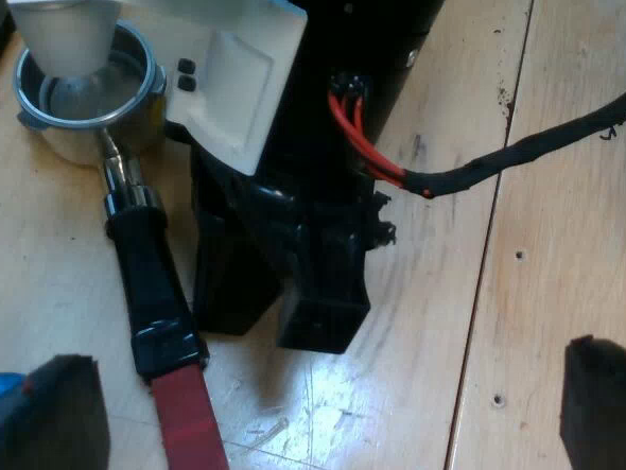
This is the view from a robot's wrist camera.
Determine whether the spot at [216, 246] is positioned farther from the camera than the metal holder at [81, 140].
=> nope
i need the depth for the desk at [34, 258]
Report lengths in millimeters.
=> 286 millimeters
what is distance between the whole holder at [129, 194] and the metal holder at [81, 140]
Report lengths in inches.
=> 1.2 inches
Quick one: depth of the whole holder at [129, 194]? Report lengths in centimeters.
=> 27.5 centimeters
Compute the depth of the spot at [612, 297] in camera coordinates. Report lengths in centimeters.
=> 30.4 centimeters
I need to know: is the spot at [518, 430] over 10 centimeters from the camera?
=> yep
